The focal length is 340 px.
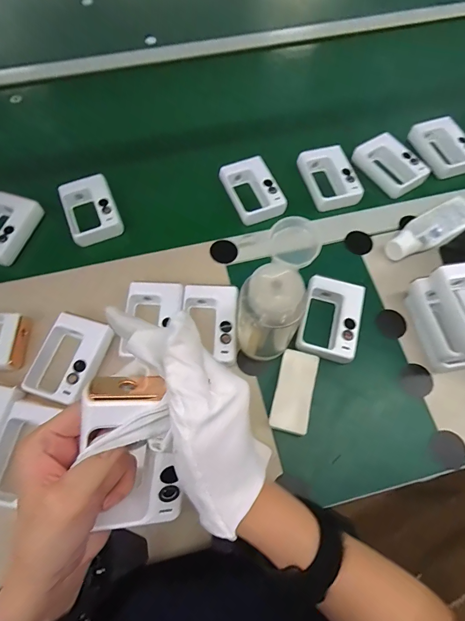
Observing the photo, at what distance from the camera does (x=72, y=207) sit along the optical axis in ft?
1.656

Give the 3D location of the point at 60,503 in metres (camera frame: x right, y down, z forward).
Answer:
(-0.086, 0.097, 0.172)

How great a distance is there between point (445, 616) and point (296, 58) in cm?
92.9

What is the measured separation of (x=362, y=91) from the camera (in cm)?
82.9

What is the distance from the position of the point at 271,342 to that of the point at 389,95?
827 millimetres

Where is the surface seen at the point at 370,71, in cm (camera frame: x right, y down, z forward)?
(32.7, -56.4, 81.0)

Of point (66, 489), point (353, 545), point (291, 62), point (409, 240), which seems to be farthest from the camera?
point (291, 62)

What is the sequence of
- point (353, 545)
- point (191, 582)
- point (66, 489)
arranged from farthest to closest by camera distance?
point (191, 582) > point (353, 545) > point (66, 489)

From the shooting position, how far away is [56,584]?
18.8 cm

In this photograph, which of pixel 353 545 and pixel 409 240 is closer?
pixel 353 545

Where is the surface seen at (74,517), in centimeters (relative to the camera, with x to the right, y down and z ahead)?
(-8.1, 10.6, 17.5)

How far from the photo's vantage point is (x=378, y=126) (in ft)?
2.883

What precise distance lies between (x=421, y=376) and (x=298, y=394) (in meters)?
0.151

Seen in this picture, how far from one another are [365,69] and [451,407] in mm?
800

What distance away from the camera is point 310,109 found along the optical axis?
825mm

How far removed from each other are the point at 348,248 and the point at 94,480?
0.413 meters

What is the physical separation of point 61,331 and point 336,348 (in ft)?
1.054

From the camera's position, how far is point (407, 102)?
866 millimetres

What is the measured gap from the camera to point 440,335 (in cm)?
37.2

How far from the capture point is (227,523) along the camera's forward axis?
0.184m

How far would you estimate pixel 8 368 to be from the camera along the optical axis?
0.391 metres

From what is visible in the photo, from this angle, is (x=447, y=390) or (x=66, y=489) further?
(x=447, y=390)
